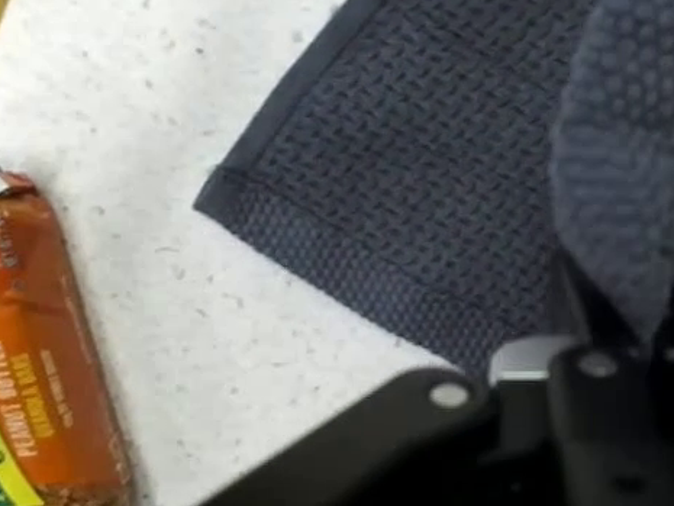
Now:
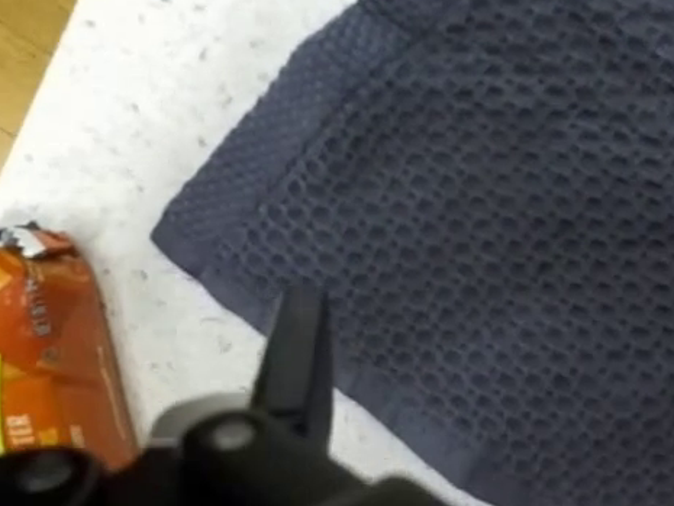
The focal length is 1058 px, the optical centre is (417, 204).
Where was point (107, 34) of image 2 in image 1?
out of view
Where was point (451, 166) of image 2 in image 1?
[376, 94]
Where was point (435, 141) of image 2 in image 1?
[361, 72]
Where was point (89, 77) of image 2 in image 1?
[40, 28]
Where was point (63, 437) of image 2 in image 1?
[33, 359]
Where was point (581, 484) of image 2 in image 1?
hidden
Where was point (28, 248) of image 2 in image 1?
out of view
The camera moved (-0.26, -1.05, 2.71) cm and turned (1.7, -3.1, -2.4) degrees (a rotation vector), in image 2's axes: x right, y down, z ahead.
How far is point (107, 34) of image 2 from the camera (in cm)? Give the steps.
Same point in image 1: out of view, so can't triangulate
Depth by eye ~ 24.3 cm
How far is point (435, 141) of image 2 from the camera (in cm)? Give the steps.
Same point in image 1: (361, 72)
Lens distortion: small
Without the rotation = (361, 72) rotated by (-1.7, 3.1, 2.4) degrees = (423, 103)
Parallax in y = 103 - 141 = -38 px
Pixels from centre = 103 - 204 = -101 px
Depth = (focal length * move down - pixels from centre * move ahead) / parallax = (1058 * (-1.05) - (-101) * 2.71) / (-38) = (-1110.9 - (-273.71)) / (-38) = -837.19 / (-38) = 22.0 cm
